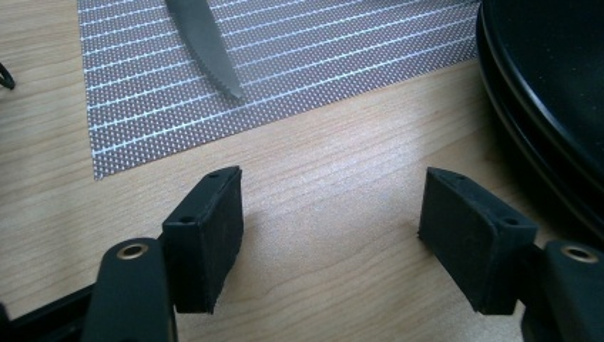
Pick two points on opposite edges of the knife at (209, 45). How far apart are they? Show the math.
True span ≈ 1.6 cm
Opposite edges: (192, 54), (222, 40)
Span in the image = √((222 - 192)² + (54 - 40)²) = 33 px
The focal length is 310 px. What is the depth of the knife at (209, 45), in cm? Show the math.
Distance from the camera = focal length × true span / span in the image = 310 × 1.6 / 33 = 15.0 cm
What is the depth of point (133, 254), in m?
0.063
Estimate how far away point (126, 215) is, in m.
0.109
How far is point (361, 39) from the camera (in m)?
0.157
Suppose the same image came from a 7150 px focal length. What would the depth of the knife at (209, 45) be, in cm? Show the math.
Distance from the camera = focal length × true span / span in the image = 7150 × 1.6 / 33 = 346.7 cm
